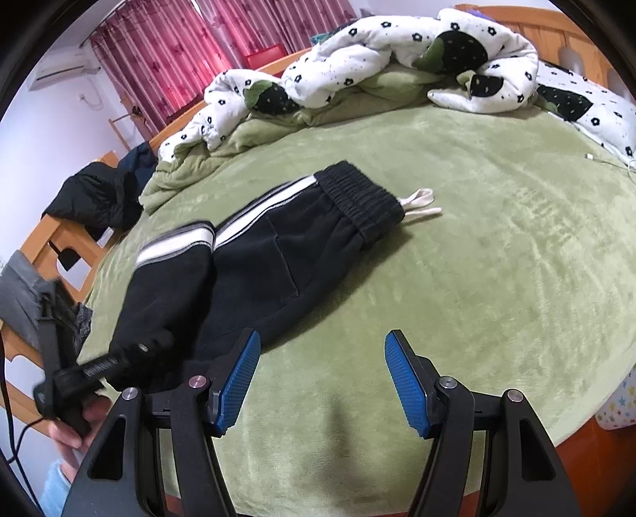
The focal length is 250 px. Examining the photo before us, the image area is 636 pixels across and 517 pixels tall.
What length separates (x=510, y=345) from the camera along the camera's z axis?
14.0 centimetres

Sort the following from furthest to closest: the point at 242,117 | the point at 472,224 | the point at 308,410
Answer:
the point at 242,117 > the point at 472,224 > the point at 308,410

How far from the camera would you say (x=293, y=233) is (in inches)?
10.97

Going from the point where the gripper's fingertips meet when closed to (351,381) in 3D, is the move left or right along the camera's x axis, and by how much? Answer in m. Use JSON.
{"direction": "right", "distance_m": 0.022}

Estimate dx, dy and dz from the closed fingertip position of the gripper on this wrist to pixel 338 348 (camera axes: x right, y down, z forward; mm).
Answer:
(12, 31, 75)

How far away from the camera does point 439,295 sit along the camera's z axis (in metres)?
0.195

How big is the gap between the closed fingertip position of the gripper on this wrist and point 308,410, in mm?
93

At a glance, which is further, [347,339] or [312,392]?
[347,339]

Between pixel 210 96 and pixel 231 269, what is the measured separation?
0.700 m

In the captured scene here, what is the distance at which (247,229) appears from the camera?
1.075 ft

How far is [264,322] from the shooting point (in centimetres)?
23.8

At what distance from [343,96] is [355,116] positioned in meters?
0.071

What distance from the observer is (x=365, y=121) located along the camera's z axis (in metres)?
0.532

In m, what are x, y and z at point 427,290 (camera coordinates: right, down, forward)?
(0.092, 0.017, 0.202)

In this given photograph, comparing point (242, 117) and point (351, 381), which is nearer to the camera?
point (351, 381)

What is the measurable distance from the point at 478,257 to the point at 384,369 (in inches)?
5.36

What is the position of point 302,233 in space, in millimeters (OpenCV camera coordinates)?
(-23, -42, 269)

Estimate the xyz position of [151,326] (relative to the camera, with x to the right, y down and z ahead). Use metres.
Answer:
(-0.185, 0.060, 0.212)

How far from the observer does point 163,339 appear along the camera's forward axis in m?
0.211

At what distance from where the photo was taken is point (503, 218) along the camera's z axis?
0.693 ft

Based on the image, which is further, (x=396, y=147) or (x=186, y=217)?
(x=186, y=217)

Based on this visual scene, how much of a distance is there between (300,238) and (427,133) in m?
0.346

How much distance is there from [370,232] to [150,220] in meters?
0.897

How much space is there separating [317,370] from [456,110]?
616 mm

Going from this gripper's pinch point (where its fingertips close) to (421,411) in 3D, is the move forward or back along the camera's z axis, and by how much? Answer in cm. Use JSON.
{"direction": "back", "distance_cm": 6.3}

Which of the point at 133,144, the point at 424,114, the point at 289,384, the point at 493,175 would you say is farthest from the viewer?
the point at 133,144

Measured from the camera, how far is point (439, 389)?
70 mm
